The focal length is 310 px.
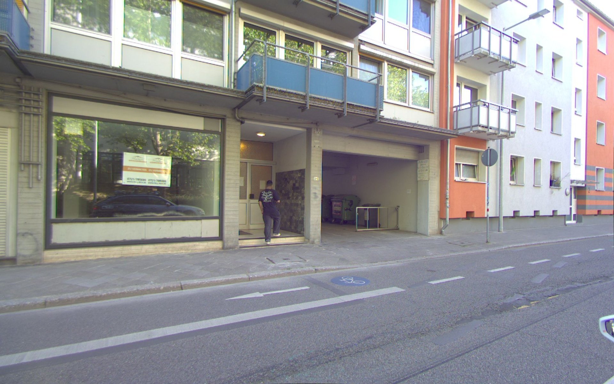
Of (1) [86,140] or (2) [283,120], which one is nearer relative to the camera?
(2) [283,120]

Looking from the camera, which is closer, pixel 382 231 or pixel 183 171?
pixel 382 231

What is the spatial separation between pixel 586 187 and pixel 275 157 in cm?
1963

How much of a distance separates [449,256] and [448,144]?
5.62m

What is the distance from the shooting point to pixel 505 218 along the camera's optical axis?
48.8 ft

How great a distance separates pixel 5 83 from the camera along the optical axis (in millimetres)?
6069

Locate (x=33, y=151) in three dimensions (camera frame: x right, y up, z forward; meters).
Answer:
(-5.46, 0.82, 6.23)

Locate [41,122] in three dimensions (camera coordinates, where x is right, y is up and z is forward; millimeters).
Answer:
(-5358, 1388, 6305)

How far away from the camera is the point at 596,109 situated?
1966cm

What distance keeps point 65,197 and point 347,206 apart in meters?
11.1

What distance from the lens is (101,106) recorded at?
686cm

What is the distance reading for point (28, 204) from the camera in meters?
6.20

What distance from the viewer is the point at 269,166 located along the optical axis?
11488 millimetres

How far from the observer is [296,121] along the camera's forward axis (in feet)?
30.2

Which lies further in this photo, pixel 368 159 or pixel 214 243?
pixel 368 159

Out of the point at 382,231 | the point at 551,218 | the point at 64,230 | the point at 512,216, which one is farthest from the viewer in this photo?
the point at 551,218

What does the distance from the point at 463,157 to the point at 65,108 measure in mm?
13520

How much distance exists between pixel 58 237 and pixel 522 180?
1787 cm

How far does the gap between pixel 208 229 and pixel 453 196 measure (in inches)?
377

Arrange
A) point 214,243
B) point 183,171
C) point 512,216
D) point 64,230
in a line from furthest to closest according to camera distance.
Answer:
point 512,216 → point 183,171 → point 214,243 → point 64,230

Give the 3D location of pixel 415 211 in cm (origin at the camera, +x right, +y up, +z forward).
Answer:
(424, -66, 1256)

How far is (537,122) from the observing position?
16.1 metres

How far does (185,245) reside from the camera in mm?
7793
